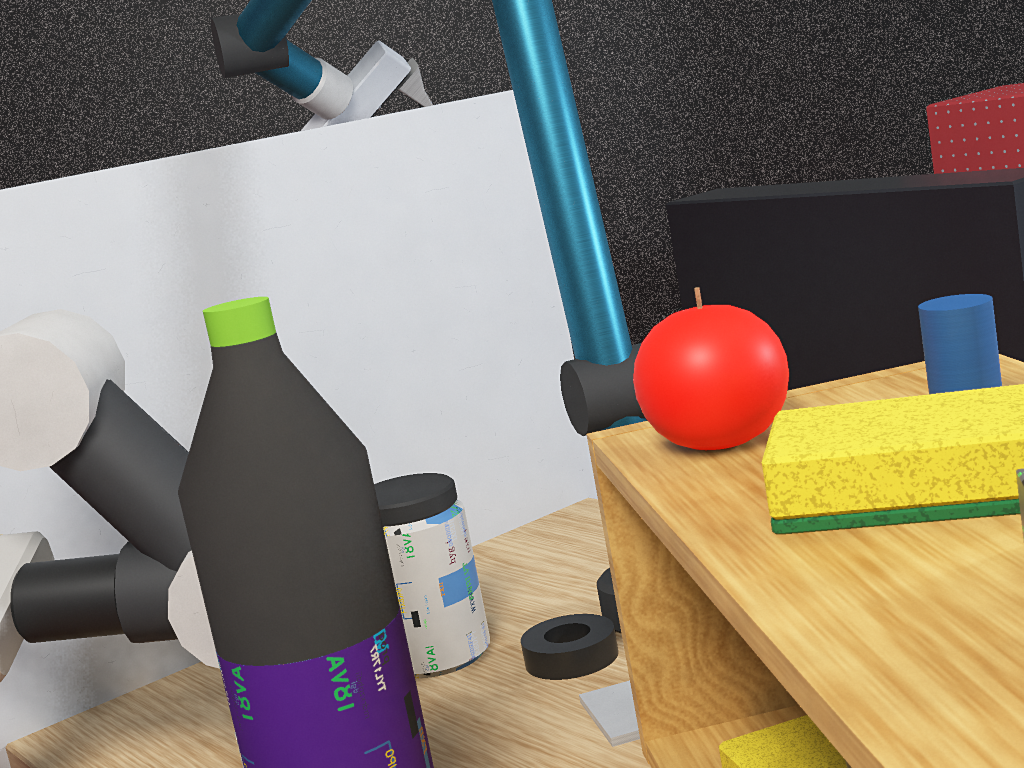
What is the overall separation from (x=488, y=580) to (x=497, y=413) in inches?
6.50

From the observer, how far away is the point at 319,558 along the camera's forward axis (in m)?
0.628

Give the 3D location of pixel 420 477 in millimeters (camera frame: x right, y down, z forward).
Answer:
(-64, 66, 1007)

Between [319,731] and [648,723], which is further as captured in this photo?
[648,723]

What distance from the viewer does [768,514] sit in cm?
59.9

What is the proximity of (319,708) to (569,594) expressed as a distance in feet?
1.531

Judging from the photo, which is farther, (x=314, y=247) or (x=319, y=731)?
(x=314, y=247)

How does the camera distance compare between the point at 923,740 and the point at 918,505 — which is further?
the point at 918,505

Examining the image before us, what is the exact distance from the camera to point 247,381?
631 millimetres

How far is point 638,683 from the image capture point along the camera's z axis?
0.796 m

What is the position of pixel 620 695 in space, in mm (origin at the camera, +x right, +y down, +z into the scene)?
(67, 193, 886)

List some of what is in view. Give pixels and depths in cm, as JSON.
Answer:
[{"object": "jar", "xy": [433, 572], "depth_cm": 96.1}, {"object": "cylinder", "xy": [960, 343], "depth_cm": 64.9}]

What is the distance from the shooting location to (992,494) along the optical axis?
21.50 inches

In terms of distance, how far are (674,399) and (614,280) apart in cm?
30.0

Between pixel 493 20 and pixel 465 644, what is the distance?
252.3cm

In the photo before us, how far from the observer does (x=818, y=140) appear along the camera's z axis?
3.416 metres

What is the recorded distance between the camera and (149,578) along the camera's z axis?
81.8 cm

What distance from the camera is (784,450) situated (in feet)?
1.879
